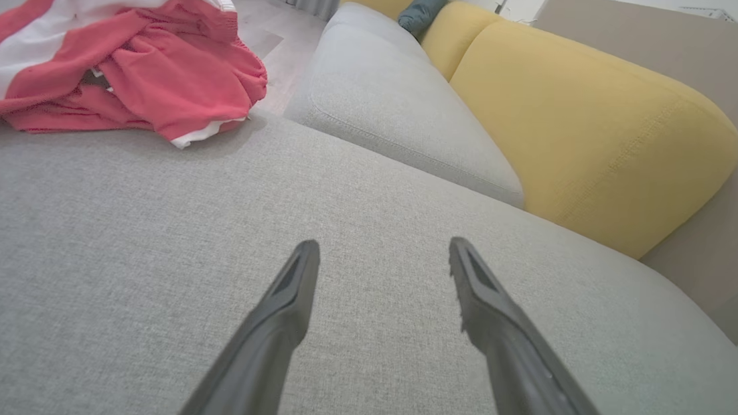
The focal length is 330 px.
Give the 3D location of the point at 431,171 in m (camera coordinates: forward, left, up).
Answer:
(0.678, -0.130, 0.074)

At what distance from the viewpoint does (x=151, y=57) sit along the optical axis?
264 mm

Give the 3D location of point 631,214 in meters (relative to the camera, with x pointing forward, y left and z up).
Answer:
(0.678, -0.571, -0.015)

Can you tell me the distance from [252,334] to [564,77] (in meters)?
1.014

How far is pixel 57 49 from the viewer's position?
0.248 meters

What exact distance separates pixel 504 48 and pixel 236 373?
4.587ft

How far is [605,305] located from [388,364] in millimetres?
313

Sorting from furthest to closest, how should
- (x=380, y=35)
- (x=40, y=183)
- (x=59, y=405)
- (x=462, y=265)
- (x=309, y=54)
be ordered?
(x=309, y=54), (x=380, y=35), (x=40, y=183), (x=59, y=405), (x=462, y=265)

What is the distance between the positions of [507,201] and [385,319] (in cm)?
58.8

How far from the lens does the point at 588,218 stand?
2.271 feet

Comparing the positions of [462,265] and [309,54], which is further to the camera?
[309,54]

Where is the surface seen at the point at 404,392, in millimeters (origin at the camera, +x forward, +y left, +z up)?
(199, -23, -117)

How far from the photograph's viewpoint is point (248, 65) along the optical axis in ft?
1.236

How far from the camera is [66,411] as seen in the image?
0.137 m

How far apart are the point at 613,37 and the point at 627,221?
0.840m

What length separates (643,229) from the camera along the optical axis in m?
0.706

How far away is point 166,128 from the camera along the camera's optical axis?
278 mm

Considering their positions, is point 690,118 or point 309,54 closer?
point 690,118

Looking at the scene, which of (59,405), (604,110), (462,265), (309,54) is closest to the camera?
(462,265)

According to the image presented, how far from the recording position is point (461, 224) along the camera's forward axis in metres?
0.380

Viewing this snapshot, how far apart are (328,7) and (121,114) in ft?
11.780

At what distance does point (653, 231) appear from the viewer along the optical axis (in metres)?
0.711
